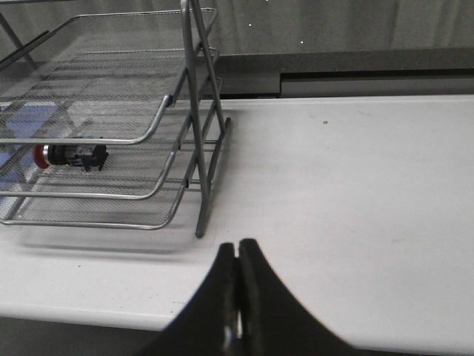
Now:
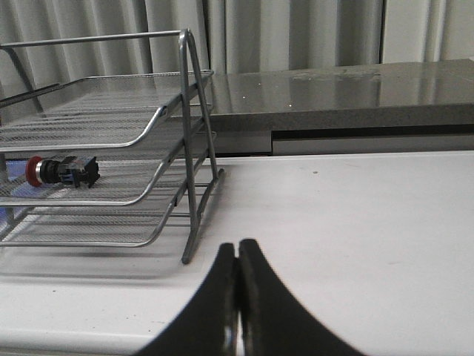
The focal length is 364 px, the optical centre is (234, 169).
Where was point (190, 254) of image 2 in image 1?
[203, 228]
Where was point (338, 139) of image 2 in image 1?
[351, 81]
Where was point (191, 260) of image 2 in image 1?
[204, 233]
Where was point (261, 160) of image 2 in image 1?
[269, 104]
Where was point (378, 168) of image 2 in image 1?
[390, 118]
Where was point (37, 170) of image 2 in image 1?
[44, 153]
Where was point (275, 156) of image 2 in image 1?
[284, 98]
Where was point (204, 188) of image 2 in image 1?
[213, 147]
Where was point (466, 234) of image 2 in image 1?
[470, 206]
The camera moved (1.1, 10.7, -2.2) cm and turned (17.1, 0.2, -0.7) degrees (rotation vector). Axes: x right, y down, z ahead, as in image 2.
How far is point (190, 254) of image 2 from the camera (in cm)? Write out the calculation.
Same point in image 1: (203, 228)
Lens distortion: small
With the camera's turn undone = (203, 228) rotated by (-17.1, -0.2, 0.7) degrees = (197, 349)
Shift in y = 349 − 254 = 95 px
Pixels from centre = 349 − 169 = 180 px
Depth = (focal length × move down − pixels from centre × move ahead) / shift = (364 × 10.7 − 180 × (-2.2)) / 95 = (3894.8 − (-396)) / 95 = 4290.8 / 95 = 45.2 cm
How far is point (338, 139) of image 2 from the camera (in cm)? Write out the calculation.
Same point in image 1: (351, 81)
Lens distortion: small
With the camera's turn undone = (351, 81) rotated by (-17.1, -0.2, 0.7) degrees = (347, 193)
Shift in y = 193 − 139 = 54 px
Pixels from centre = 193 − 169 = 24 px
Depth = (focal length × move down − pixels from centre × move ahead) / shift = (364 × 10.7 − 24 × (-2.2)) / 54 = (3894.8 − (-52.8)) / 54 = 3947.6 / 54 = 73.1 cm
